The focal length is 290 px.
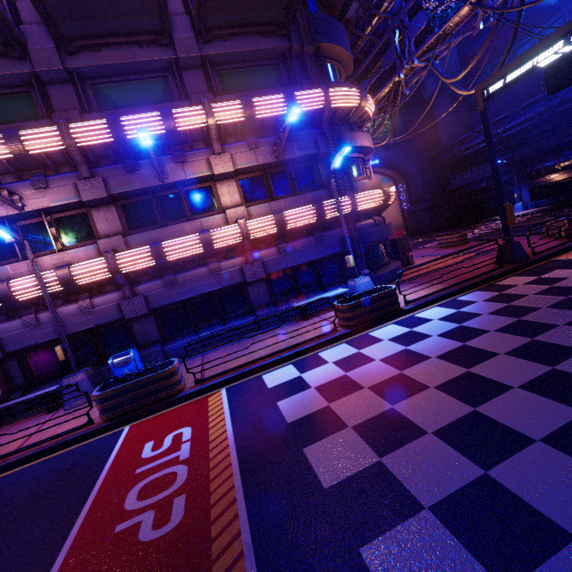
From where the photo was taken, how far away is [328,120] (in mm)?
13062

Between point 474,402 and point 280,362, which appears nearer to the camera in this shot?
point 474,402

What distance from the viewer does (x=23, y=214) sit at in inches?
413

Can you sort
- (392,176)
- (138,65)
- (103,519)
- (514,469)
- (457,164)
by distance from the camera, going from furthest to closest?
(392,176) → (457,164) → (138,65) → (103,519) → (514,469)

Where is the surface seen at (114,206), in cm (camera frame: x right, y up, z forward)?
(-690, 323, 1153)

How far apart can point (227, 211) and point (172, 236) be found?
2.50 m

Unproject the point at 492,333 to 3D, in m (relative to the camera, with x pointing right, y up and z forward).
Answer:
(4.99, -1.16, 6.93)

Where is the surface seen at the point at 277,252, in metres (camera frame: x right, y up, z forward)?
(-0.38, 1.51, 12.92)

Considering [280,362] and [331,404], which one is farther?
[280,362]

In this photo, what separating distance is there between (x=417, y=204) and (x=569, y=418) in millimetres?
43264

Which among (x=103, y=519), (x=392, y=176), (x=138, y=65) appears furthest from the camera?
(x=392, y=176)

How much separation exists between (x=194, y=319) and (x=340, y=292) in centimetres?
652

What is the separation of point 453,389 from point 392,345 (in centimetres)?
260

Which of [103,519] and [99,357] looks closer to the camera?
[103,519]

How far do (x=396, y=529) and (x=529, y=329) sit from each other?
5.87 m

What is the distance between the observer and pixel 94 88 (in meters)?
11.4

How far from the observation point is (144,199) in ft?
39.2

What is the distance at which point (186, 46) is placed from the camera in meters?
11.5

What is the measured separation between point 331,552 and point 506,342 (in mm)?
5695

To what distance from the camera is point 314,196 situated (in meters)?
13.3

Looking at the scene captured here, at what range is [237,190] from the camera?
12750 millimetres

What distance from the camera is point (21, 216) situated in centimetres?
1053

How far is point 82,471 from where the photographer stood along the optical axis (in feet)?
20.0
